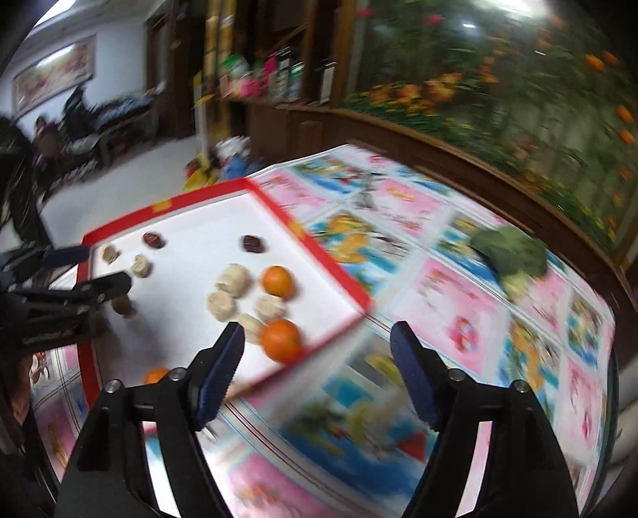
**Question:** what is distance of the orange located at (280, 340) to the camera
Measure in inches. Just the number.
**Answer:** 6.6

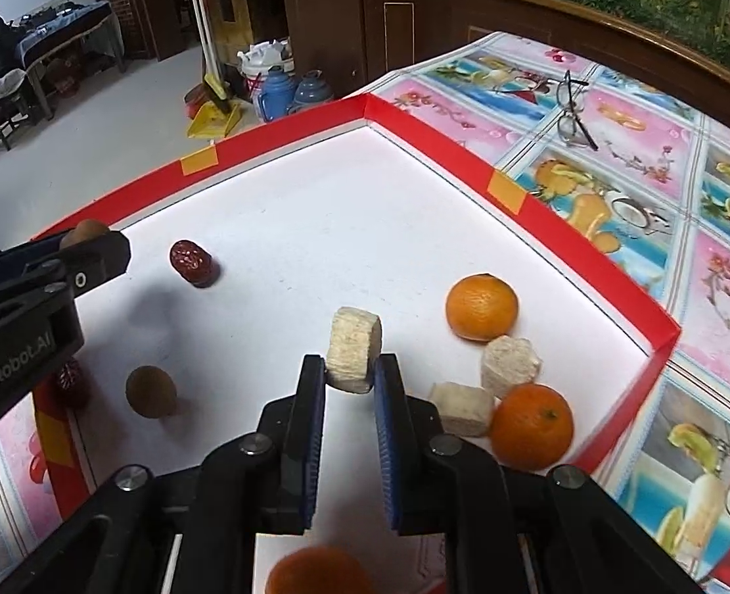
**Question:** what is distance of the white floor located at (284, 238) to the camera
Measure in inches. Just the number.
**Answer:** 8.4

